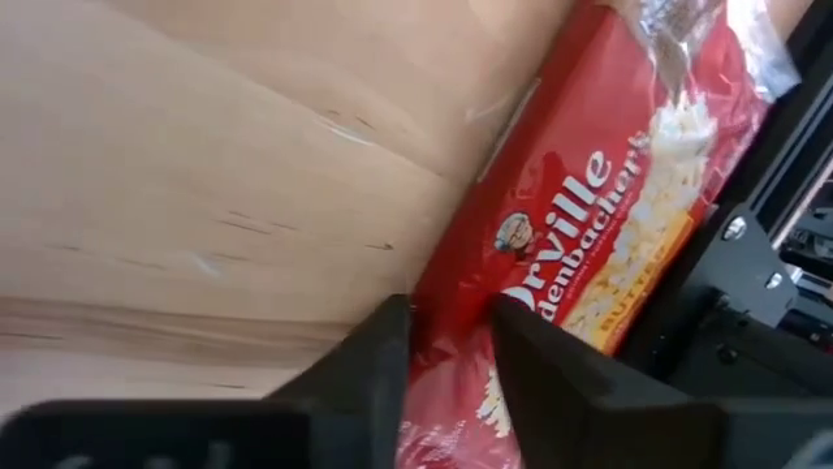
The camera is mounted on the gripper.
TCP lateral offset to the popcorn bag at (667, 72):
Right 51 mm
camera depth of the popcorn bag:
101 mm
Gripper-view vertical move to the popcorn bag:
Up
